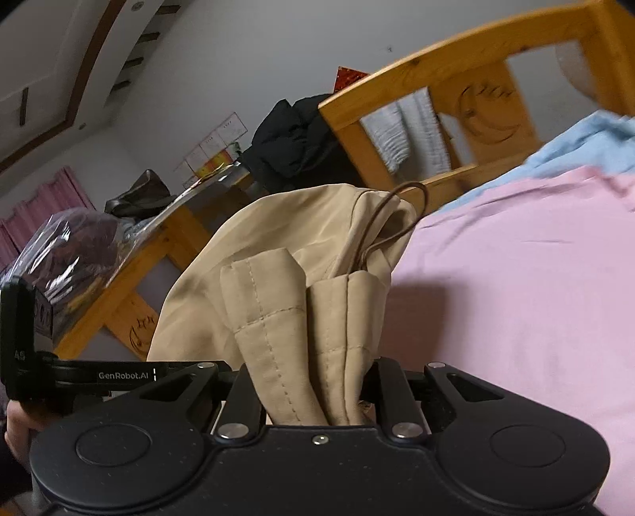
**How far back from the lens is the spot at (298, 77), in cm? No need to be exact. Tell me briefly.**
It's roughly 185 centimetres from the lens.

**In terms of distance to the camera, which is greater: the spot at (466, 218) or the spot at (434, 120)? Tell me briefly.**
I'd go with the spot at (434, 120).

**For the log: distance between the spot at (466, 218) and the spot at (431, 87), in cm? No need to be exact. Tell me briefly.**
That's roughly 20 centimetres.

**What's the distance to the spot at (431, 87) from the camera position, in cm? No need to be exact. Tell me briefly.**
Roughly 35 centimetres.

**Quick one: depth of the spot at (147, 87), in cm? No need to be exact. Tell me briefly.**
Its depth is about 216 centimetres.

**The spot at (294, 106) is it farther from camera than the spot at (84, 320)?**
yes

